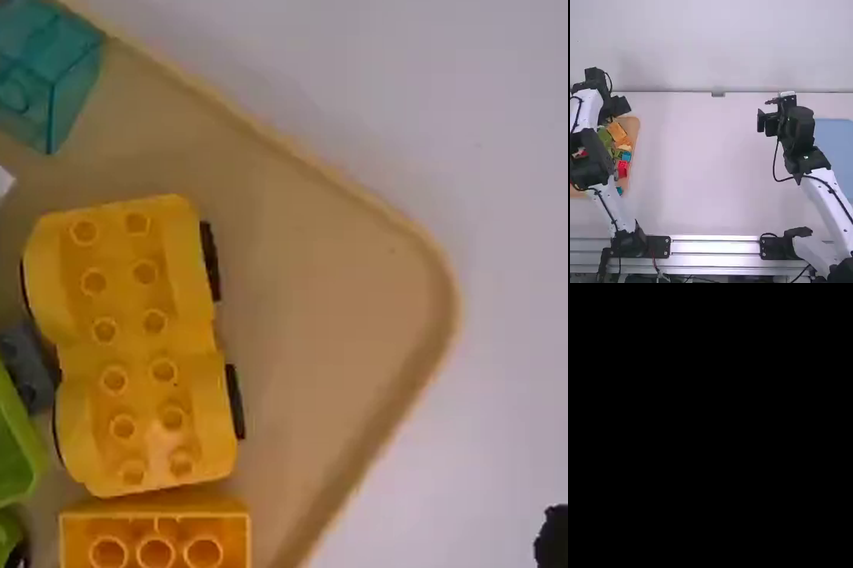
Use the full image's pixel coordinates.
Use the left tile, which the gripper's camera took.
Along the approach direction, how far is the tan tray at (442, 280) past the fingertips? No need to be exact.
0.13m.

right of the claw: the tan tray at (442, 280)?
Yes.

